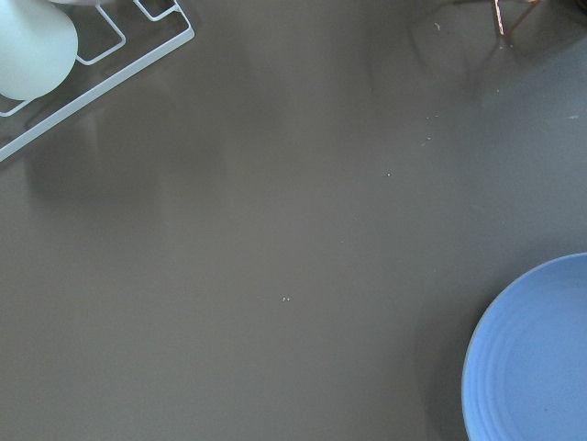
- Could you estimate how far the surface at column 348, row 260 is from the camera?
A. 13.9 cm
B. 8.5 cm
C. 37.6 cm
D. 22.9 cm
- C
- Camera-to-surface at column 575, row 424 range?
A. 35.4 cm
B. 49.7 cm
- A
- Find the depth of the surface at column 439, row 158.
A. 38.3 cm
B. 58.6 cm
C. 137.0 cm
D. 89.6 cm
- A
